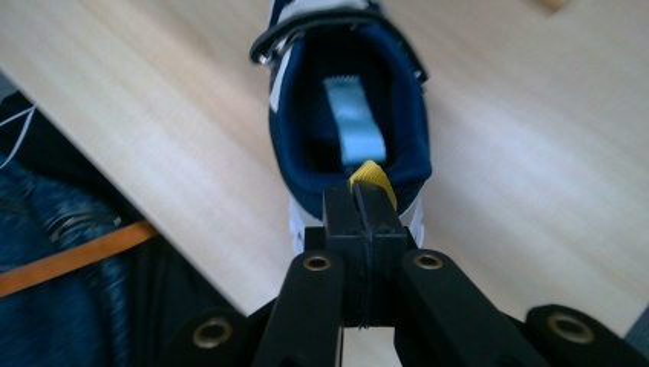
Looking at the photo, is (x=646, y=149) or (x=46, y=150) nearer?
(x=646, y=149)

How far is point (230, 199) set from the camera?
24.1 centimetres

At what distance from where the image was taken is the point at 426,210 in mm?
228

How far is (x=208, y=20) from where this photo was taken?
0.266 meters

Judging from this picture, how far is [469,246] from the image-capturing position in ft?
0.728

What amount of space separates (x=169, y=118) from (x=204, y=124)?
0.029 m

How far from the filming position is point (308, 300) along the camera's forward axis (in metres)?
0.059

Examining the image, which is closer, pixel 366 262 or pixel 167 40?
pixel 366 262

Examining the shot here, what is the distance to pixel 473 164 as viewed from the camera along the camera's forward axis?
0.231m

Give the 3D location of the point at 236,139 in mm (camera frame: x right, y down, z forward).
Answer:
(-65, -32, 248)

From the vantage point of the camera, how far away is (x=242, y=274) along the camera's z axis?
0.231 metres

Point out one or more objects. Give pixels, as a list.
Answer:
- sneaker (348, 115)

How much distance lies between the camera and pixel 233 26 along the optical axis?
264 millimetres

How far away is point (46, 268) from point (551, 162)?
0.364 m

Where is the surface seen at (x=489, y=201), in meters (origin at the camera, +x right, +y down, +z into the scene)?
(0.112, 0.012, 0.226)

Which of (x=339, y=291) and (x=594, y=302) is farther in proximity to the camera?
(x=594, y=302)

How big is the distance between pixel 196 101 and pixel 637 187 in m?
0.315
